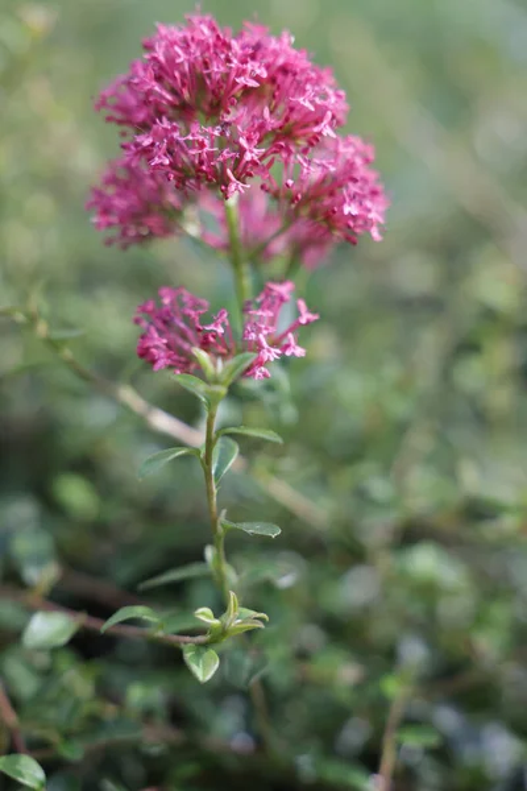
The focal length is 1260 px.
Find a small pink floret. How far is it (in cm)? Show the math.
Location: (216, 335)
Edges: (142, 332), (316, 317)
Size in pixels = √((316 − 142)² + (332 − 317)²) = 175 px
Actual size ≈ 4.3 cm
Distance from the camera = focal length × actual size / size in pixels = 1260 × 4.3 / 175 = 31.0 cm
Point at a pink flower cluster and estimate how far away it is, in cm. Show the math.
Location: (235, 139)
Edges: (98, 102), (377, 178)
Size in pixels = √((377 − 98)² + (178 − 102)²) = 289 px
Actual size ≈ 7.1 cm
Distance from the camera = focal length × actual size / size in pixels = 1260 × 7.1 / 289 = 31.0 cm
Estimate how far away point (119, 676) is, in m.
0.388
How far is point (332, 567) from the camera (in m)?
0.413
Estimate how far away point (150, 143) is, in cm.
29.7
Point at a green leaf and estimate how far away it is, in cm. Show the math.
Location: (177, 575)
Edges: (138, 585), (208, 566)
Size in pixels = √((208 − 138)² + (585 − 566)²) = 73 px
Actual size ≈ 1.8 cm
Distance from the camera = focal length × actual size / size in pixels = 1260 × 1.8 / 73 = 31.1 cm
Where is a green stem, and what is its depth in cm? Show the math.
Location: (214, 505)
Edges: (211, 408), (227, 600)
Size in pixels = √((227 − 211)² + (600 − 408)²) = 193 px
Actual size ≈ 4.5 cm
Distance from the camera = focal length × actual size / size in pixels = 1260 × 4.5 / 193 = 29.4 cm
